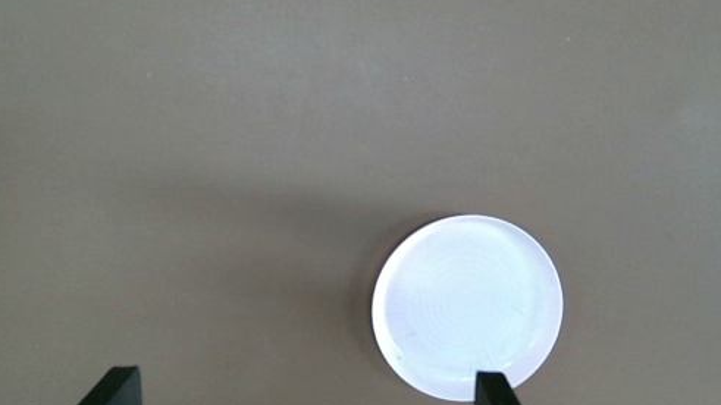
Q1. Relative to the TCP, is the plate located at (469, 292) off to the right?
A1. Yes.

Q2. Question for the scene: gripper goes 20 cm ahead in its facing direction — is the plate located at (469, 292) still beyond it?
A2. Yes.

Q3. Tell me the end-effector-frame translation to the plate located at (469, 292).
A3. 13.2 cm right, then 9.8 cm down, then 38.6 cm forward.

